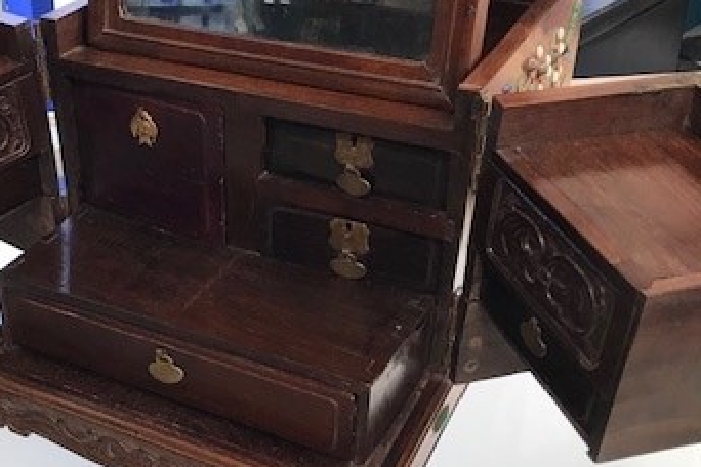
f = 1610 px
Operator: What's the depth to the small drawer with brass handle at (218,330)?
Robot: Close to 833 millimetres.
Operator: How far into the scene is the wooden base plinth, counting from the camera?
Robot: Roughly 829 millimetres from the viewpoint.
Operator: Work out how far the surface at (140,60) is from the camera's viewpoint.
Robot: I'd say 893 millimetres.
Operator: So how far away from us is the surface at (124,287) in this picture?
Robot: About 870 millimetres from the camera.
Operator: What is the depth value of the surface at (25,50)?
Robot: The depth is 925 millimetres.
